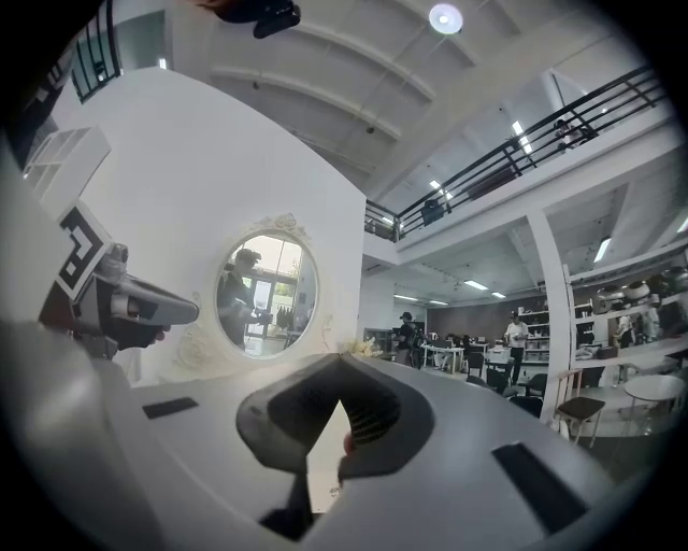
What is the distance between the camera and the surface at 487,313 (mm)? 3908 millimetres
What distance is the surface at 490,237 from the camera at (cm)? 176.6 centimetres
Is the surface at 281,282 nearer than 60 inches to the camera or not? yes
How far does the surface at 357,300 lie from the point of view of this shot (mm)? 886 millimetres
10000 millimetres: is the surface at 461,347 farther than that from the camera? no
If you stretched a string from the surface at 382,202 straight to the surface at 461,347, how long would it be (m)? 5.345 metres
